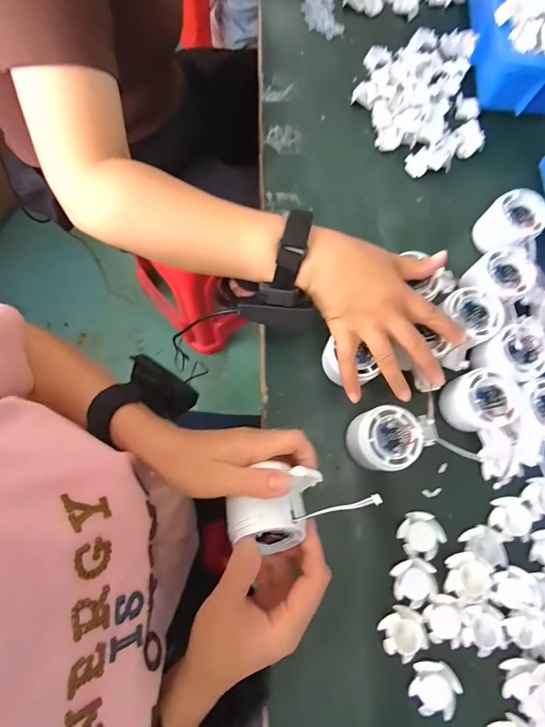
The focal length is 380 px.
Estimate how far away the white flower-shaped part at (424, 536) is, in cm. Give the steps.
Edge pixels: (396, 536), (446, 536)
Physical size ≈ 4.9 cm
Size in pixels = 446 - 396 = 50 px
Distance = focal length * physical size / size in pixels = 380 * 4.9 / 50 = 37.2 cm
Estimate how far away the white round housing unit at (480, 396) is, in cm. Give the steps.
Edge pixels: (438, 402), (520, 402)
Physical size ≈ 8.4 cm
Size in pixels = 520 - 438 = 82 px
Distance = focal length * physical size / size in pixels = 380 * 8.4 / 82 = 38.9 cm
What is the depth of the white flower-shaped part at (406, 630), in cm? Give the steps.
Edge pixels: (402, 605), (403, 663)
Physical size ≈ 5.4 cm
Size in pixels = sqrt((403 - 402)^2 + (663 - 605)^2) = 58 px
Distance = focal length * physical size / size in pixels = 380 * 5.4 / 58 = 35.4 cm
